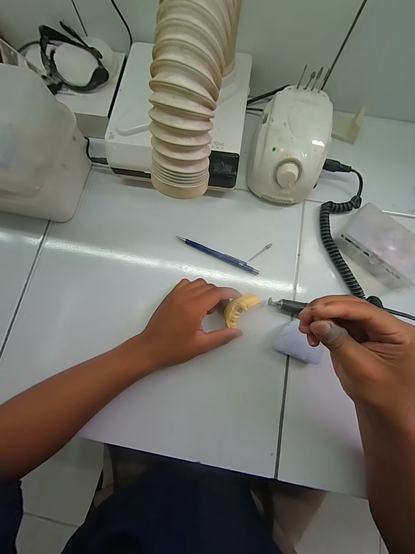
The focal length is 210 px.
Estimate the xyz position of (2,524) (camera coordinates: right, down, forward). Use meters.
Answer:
(-0.218, 0.262, 0.223)

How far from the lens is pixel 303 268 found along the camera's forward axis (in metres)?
0.323

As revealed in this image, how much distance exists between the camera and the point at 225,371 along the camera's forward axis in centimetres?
29.8

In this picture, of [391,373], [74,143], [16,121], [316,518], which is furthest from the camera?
[316,518]

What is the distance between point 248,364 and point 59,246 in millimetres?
336

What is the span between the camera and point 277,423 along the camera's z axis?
281 mm

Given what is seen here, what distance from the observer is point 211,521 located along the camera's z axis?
383mm

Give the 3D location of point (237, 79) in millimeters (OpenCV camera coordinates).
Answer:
(45, -291, 308)

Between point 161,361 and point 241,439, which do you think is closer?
point 161,361

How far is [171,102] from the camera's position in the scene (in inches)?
6.42

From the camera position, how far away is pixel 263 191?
32.5 cm

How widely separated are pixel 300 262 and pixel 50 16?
54.4cm

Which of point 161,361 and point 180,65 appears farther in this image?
point 161,361

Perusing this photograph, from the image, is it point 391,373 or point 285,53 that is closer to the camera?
point 391,373

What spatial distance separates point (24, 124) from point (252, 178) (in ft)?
0.982

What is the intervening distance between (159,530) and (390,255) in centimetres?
58.2

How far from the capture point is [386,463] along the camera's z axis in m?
0.208

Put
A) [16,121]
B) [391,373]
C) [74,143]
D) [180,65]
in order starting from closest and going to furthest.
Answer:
[180,65], [391,373], [16,121], [74,143]

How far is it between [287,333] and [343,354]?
10.1 cm

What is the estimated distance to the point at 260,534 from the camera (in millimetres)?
375

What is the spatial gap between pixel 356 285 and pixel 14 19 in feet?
2.219

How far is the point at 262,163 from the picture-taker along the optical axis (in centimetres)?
30.4

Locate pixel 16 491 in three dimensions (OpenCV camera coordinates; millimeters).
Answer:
(-212, 238, 233)
